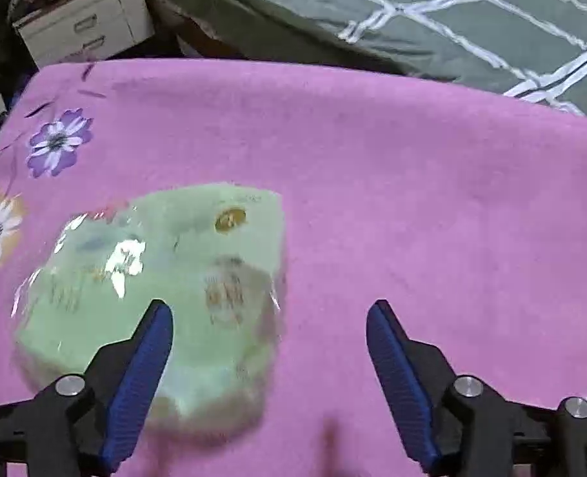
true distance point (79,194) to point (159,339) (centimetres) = 17.8
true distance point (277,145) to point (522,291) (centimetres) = 16.1
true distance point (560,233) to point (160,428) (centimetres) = 22.6
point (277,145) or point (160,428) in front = point (160,428)
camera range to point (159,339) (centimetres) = 10.3
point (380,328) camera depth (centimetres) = 10.6
